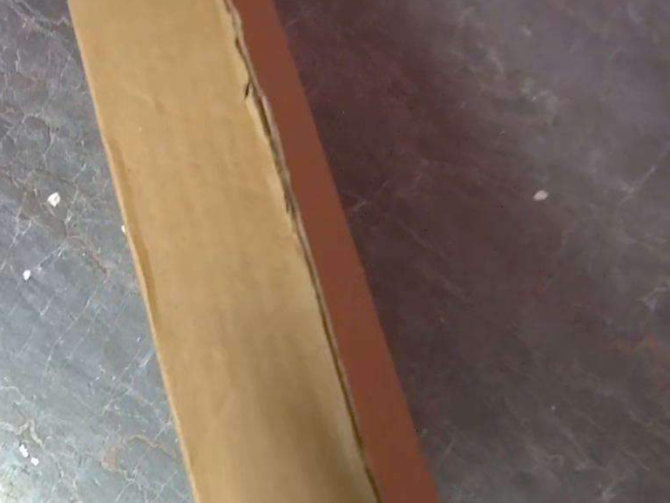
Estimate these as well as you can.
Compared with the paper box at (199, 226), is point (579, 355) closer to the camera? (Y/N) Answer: N
